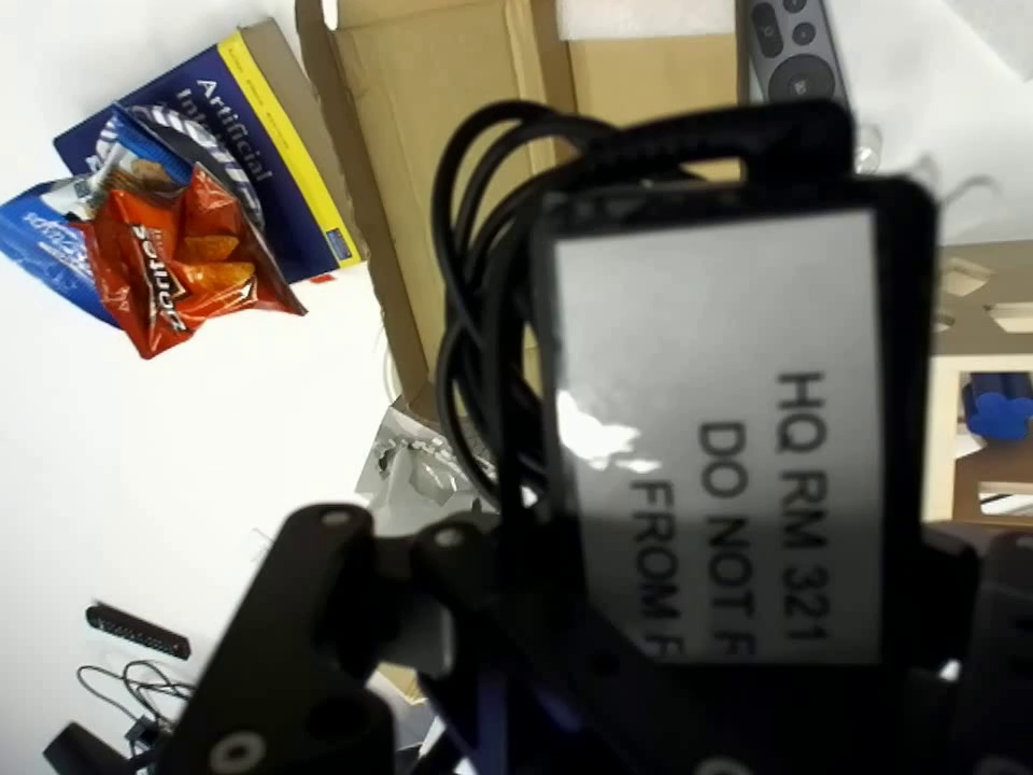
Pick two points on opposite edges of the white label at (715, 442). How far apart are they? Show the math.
Actual size: about 4.3 cm
Edges: (564, 449), (880, 436)
Apparent size = sqrt((880 - 564)^2 + (449 - 436)^2) = 316 px
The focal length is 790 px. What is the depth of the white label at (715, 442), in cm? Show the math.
Distance from the camera = focal length * actual size / apparent size = 790 * 4.3 / 316 = 10.8 cm
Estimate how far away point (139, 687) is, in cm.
124.0
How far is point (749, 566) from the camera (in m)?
0.115
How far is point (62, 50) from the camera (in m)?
0.656
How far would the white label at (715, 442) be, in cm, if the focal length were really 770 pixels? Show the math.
Distance from the camera = focal length * actual size / apparent size = 770 * 4.3 / 316 = 10.5 cm
